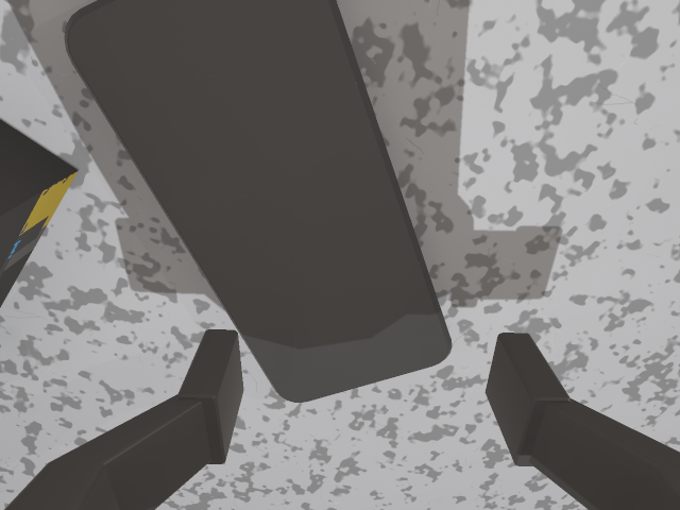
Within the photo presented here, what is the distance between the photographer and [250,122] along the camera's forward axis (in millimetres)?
125

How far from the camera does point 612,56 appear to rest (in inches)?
4.90

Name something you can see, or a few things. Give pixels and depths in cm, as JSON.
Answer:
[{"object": "phone", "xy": [270, 180], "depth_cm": 13.3}]

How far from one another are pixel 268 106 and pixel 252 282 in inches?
2.29

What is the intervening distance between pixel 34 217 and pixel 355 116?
9.9 centimetres

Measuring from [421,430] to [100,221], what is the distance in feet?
0.507

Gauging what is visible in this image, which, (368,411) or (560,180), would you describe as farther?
(368,411)

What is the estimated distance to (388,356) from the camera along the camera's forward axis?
0.166 metres

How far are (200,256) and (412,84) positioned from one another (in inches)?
3.36

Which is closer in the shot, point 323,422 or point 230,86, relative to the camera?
point 230,86

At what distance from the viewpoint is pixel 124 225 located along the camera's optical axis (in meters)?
0.149

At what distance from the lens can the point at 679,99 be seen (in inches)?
5.11

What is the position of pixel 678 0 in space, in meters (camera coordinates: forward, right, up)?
(0.118, 0.090, 0.068)

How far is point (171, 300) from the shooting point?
164 mm

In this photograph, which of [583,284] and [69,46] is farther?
[583,284]

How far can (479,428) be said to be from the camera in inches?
7.72

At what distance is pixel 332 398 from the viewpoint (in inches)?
7.38

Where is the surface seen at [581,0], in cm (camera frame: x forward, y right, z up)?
(11.8, 6.4, 6.8)
